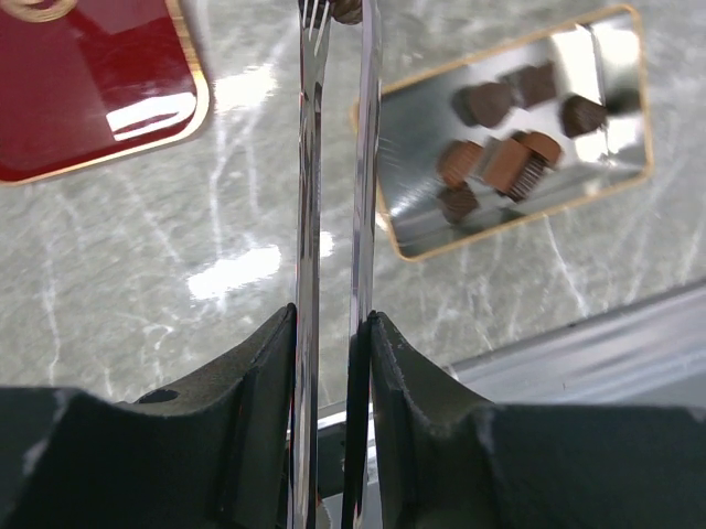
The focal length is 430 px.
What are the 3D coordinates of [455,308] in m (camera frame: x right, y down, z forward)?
(0.090, 0.035, 0.374)

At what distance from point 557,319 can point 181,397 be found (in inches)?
15.04

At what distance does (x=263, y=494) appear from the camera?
8.6 centimetres

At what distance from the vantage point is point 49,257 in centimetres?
32.6

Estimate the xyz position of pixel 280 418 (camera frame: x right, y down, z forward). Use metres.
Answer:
(-0.017, 0.037, 0.104)

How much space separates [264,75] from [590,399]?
412 millimetres

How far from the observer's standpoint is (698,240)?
377mm

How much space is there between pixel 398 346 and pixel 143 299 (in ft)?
0.973

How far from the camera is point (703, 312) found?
0.401 metres

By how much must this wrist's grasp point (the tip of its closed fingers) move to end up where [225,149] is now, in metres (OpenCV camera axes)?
(-0.086, -0.104, 0.166)

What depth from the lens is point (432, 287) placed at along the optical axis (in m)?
0.366

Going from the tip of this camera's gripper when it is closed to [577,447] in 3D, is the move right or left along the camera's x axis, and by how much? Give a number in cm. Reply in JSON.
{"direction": "right", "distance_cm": 2.3}

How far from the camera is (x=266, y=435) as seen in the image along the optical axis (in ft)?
0.289

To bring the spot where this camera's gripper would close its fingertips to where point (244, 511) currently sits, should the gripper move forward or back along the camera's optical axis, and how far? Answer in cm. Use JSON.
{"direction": "back", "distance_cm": 7.3}

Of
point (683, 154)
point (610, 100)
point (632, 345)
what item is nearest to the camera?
point (610, 100)

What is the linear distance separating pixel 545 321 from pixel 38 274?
0.423 m

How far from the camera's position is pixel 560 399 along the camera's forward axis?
1.356ft

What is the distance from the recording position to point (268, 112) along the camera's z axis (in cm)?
31.0

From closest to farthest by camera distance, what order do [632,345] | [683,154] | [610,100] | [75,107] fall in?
1. [75,107]
2. [610,100]
3. [683,154]
4. [632,345]

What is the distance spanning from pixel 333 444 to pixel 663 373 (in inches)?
12.86

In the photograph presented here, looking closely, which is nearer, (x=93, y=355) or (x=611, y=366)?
(x=93, y=355)

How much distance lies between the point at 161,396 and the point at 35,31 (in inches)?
12.55

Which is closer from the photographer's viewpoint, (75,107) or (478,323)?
(75,107)

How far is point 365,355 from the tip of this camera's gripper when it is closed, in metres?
0.022

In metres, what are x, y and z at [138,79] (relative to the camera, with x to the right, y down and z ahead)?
(-0.146, -0.128, 0.292)

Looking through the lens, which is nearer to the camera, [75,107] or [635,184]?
[75,107]

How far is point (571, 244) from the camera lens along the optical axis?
14.41 inches
